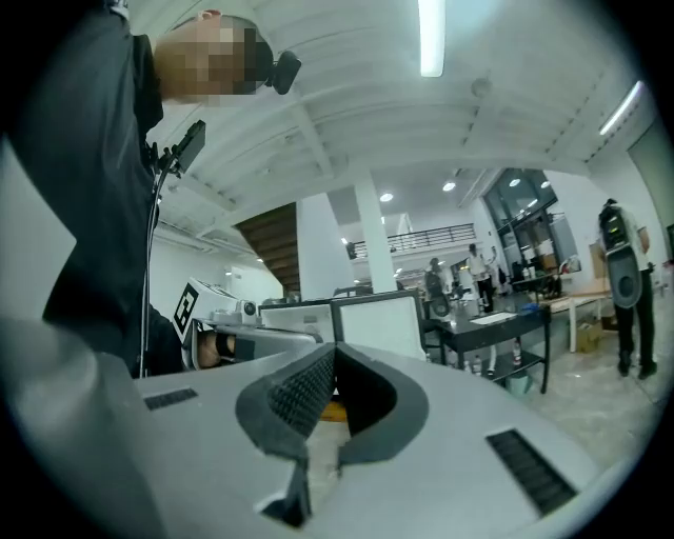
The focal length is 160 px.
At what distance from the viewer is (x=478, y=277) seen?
2824 mm

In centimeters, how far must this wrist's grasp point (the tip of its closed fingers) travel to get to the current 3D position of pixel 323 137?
202.0

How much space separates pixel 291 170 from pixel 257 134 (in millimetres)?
650

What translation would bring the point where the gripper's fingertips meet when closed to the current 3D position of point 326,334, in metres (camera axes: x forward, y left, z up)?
(0.805, 0.043, -0.340)

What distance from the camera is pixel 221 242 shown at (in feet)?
9.617

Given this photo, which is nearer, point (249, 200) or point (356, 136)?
point (356, 136)

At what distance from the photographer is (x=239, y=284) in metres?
3.897

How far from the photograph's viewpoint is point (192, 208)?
2057mm

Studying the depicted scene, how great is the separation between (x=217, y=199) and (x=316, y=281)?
1943 mm

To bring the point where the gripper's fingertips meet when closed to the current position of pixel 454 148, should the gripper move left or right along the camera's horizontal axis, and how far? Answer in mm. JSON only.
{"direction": "right", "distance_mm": 1509}

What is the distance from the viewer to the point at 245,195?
218.3 cm

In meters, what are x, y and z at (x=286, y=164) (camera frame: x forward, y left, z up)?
(1.789, 0.620, 1.331)

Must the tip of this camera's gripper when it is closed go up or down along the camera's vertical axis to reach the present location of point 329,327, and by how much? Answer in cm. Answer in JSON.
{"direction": "down", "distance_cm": 30.2}

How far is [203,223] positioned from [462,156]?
4160mm

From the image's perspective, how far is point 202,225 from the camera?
2477 millimetres

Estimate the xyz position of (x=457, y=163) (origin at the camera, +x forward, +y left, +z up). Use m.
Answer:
(1.503, -1.541, 1.325)

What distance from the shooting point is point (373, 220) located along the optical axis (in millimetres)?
1569

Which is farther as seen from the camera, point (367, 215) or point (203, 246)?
point (203, 246)

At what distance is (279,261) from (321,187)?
195.9cm

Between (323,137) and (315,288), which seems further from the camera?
(315,288)

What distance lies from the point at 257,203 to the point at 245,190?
32.6 centimetres

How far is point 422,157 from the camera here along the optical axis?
1541mm

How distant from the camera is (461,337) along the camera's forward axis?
92.6cm

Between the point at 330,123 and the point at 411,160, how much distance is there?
3.314 ft

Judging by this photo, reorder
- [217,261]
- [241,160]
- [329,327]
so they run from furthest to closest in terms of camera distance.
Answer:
[217,261], [241,160], [329,327]

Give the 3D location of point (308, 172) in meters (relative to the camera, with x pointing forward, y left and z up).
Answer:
(1.906, 0.361, 1.275)

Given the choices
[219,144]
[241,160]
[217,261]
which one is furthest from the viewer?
[217,261]
